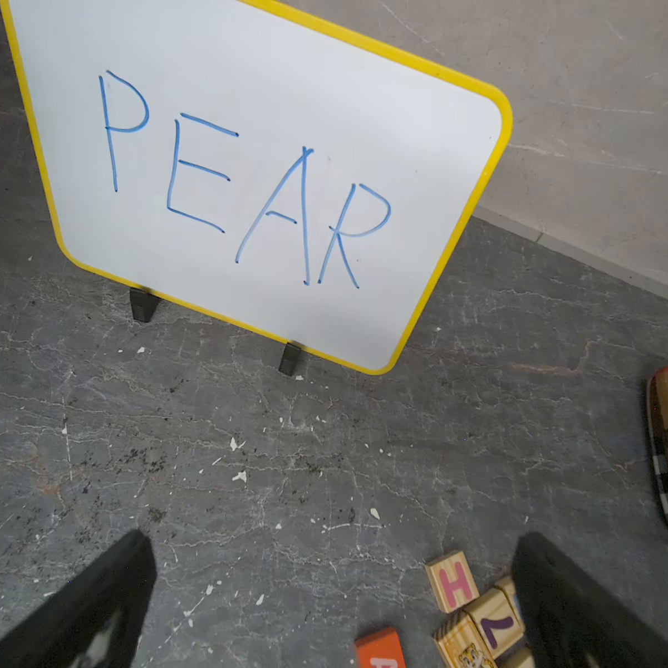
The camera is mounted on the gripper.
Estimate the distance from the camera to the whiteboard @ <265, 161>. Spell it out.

Two hundred forty millimetres.

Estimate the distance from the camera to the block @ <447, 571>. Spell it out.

Two hundred eighty-four millimetres.

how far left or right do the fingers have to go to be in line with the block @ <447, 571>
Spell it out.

Right: seventy-nine millimetres.

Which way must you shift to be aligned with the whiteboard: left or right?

Left.

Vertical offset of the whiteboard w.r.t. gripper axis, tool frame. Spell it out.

Up: seventy-three millimetres.

